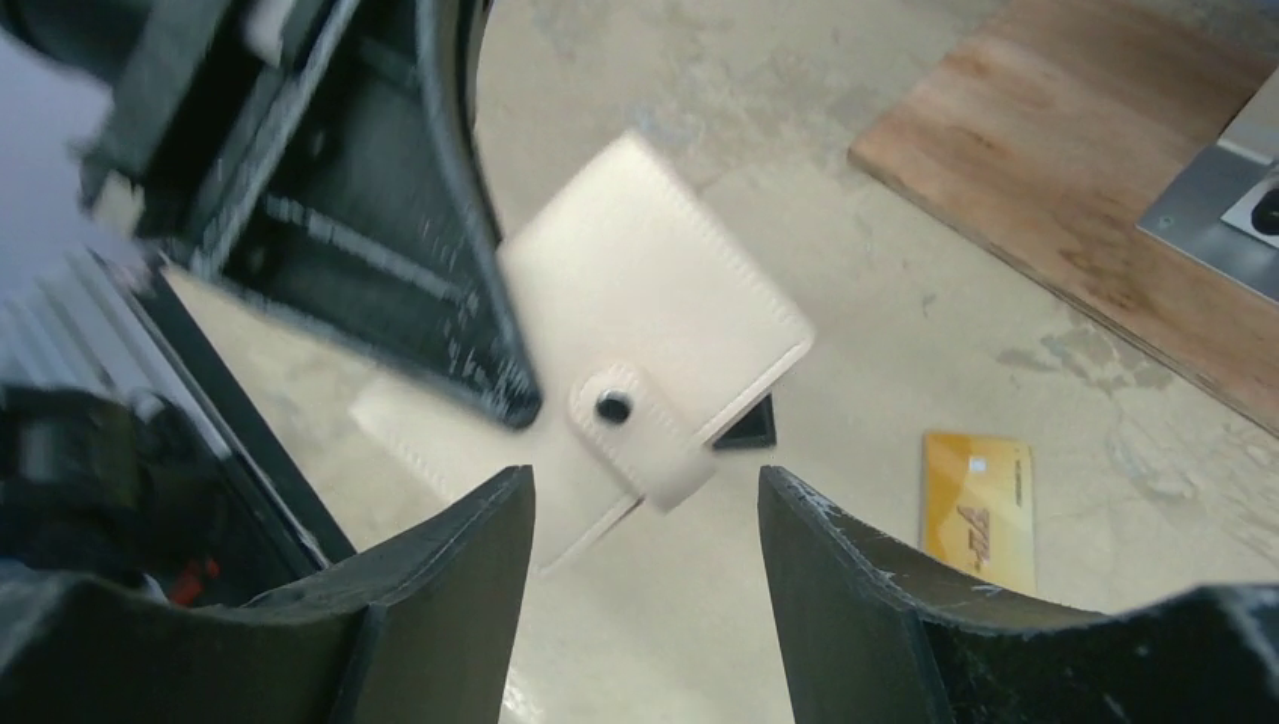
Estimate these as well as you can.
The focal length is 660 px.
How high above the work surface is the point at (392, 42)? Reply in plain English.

It's 29.9 centimeters up.

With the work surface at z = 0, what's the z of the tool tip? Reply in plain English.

The tips are 24.8 centimeters up.

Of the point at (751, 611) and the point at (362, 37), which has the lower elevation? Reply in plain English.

It's the point at (751, 611).

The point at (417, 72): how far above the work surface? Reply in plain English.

It's 29.4 centimeters up.

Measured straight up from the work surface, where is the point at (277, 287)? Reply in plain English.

Its height is 27.7 centimeters.

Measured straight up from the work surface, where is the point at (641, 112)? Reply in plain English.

Its height is 0.0 centimeters.

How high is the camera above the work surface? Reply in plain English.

The camera is at 39.2 centimeters.

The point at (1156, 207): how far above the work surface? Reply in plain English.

It's 1.6 centimeters up.

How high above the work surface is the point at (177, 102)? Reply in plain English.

Its height is 31.5 centimeters.

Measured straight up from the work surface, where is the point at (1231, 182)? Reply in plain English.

Its height is 1.8 centimeters.

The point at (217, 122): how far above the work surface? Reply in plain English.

Its height is 30.4 centimeters.

